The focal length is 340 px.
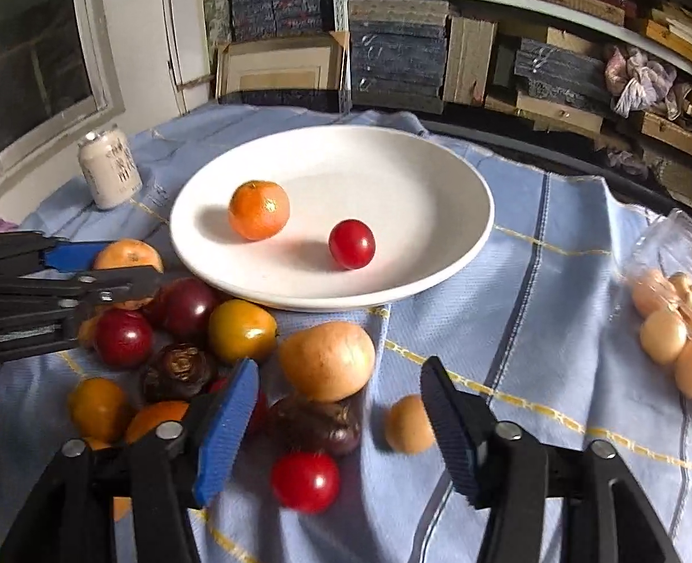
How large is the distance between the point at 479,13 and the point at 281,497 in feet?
4.825

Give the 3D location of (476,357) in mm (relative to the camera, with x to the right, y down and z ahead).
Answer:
(77, 45, 190)

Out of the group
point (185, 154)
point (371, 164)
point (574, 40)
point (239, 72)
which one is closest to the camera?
point (371, 164)

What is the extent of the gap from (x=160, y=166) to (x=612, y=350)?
0.515 meters

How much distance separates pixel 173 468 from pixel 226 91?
169.0 cm

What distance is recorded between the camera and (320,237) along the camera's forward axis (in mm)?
258

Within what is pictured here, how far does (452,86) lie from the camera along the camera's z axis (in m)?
1.131

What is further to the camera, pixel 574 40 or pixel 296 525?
pixel 574 40

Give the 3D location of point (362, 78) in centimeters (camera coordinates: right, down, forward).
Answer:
(7.5, -83.8, 124.5)

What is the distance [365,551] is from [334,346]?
0.095m

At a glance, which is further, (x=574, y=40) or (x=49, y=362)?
(x=574, y=40)

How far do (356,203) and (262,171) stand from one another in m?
0.108

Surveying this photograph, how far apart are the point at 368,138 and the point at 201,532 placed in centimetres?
36.4

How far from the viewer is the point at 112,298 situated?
0.139 metres

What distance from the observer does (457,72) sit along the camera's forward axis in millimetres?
1083

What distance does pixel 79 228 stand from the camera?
306 millimetres

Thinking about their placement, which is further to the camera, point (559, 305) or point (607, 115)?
point (607, 115)

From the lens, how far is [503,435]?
2.77 inches

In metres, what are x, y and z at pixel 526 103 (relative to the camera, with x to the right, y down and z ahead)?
(0.665, -0.648, 1.007)

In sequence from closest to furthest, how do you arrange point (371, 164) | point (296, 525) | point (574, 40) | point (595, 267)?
1. point (296, 525)
2. point (595, 267)
3. point (371, 164)
4. point (574, 40)

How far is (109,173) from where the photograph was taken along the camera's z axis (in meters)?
0.299

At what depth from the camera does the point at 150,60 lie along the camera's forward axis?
1.055m

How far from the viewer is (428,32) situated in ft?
3.319
